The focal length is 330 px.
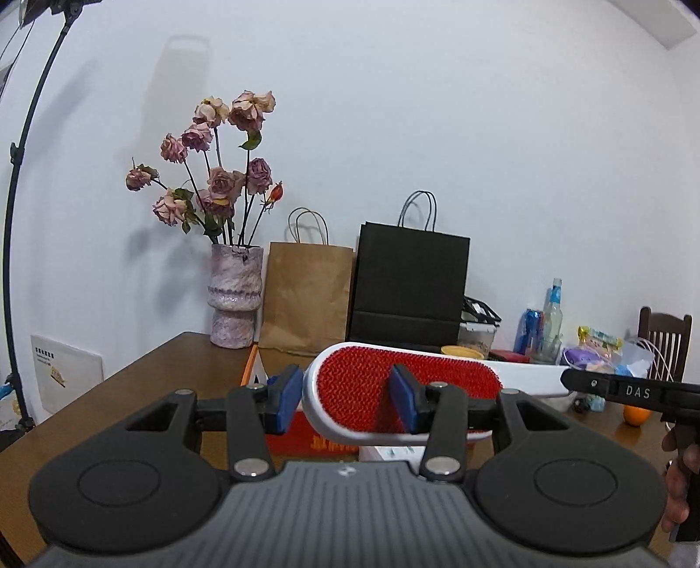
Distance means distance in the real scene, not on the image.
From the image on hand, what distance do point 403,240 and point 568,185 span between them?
0.613m

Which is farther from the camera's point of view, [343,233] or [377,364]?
[343,233]

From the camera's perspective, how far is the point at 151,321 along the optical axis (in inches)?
31.94

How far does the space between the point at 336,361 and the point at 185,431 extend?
0.289 ft

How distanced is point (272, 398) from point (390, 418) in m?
0.059

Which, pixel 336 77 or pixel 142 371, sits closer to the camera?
pixel 142 371

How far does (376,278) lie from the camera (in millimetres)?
713

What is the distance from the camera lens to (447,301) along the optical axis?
0.718m

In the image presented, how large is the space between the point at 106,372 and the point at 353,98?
1.115 metres

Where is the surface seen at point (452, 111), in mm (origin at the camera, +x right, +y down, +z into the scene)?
(287, -499, 774)

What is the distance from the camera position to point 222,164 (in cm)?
76.7

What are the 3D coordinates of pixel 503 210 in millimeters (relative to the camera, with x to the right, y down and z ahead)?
(426, -224, 812)

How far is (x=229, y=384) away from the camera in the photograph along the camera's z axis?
1.728 ft

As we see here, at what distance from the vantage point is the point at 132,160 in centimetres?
75.0

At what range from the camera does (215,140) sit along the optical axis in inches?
29.91

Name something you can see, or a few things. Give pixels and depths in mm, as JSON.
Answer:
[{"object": "lint brush", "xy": [407, 385], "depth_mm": 119}, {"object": "worktop", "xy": [131, 385], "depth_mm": 434}]

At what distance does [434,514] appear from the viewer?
46mm

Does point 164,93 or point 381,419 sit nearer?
point 381,419
